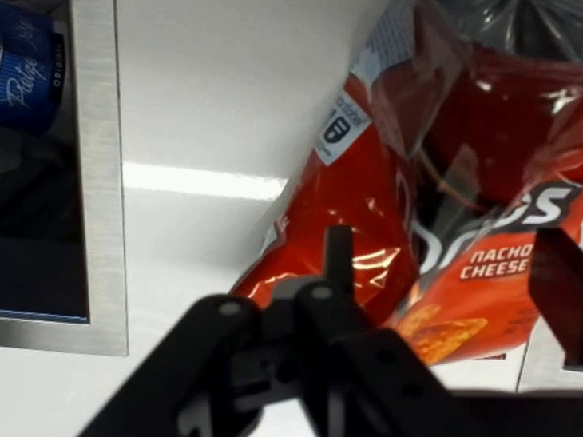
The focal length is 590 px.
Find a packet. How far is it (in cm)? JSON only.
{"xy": [491, 110], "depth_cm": 14.1}
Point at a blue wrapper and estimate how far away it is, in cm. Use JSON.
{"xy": [5, 57], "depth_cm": 44.1}
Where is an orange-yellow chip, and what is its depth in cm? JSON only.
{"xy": [438, 340], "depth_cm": 21.0}
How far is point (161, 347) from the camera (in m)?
0.105
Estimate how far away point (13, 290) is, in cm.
27.6
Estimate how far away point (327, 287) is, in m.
0.126
